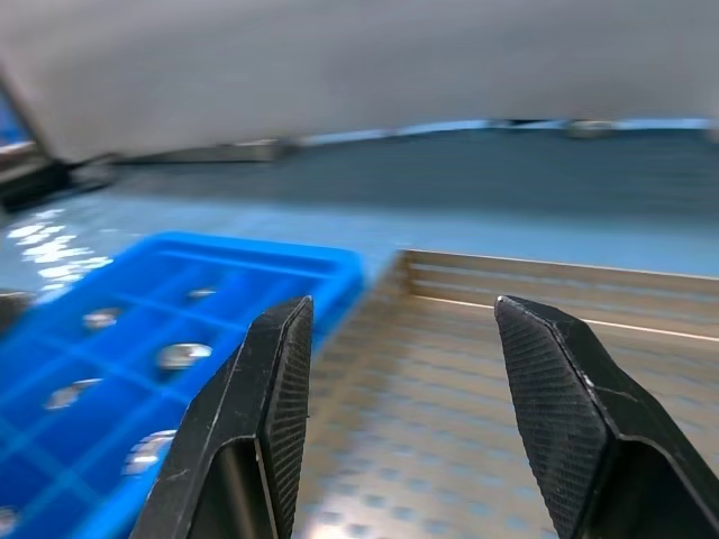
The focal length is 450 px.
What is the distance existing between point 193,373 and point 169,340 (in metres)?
0.051

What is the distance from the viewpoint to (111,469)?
0.712ft

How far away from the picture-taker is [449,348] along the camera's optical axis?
262 mm

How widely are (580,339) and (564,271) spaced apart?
203 mm

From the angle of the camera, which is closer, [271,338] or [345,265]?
[271,338]

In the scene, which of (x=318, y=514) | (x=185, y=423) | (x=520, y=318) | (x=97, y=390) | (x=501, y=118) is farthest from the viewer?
(x=501, y=118)

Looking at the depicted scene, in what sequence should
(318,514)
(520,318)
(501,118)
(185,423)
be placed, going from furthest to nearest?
1. (501,118)
2. (318,514)
3. (520,318)
4. (185,423)

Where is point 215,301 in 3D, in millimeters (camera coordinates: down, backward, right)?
(21, -316, -98)

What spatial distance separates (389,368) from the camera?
25.8 centimetres

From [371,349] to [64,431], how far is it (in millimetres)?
175

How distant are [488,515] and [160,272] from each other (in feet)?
1.024

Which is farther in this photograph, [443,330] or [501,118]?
[501,118]

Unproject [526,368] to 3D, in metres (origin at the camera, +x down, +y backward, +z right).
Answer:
(0.019, -0.088, 0.035)

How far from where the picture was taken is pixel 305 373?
87 mm

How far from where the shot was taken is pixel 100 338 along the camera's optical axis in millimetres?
303

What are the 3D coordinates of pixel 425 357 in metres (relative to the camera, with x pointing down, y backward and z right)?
(0.051, -0.260, 0.043)

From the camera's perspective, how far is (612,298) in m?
0.250

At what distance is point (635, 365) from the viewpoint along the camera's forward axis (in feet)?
0.744

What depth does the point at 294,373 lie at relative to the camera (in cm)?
7.8

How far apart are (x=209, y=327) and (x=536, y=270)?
21.3 centimetres

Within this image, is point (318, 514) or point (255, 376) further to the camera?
point (318, 514)

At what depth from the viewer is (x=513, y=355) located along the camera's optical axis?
95 mm
